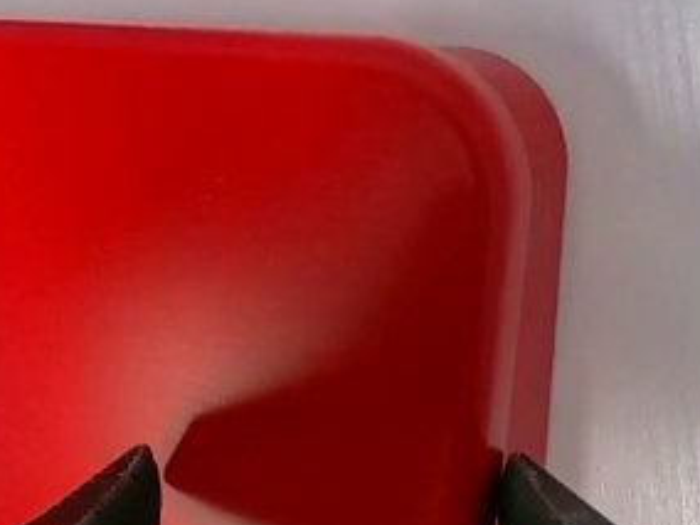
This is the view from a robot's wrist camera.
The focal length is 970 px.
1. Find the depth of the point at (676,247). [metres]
about 0.173 m
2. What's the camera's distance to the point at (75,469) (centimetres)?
about 16.1 cm
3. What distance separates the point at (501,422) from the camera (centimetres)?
about 13.8 cm
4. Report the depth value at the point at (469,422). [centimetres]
about 13.2 cm
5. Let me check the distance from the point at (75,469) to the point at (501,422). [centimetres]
about 7.4 cm
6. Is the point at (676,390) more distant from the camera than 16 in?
no
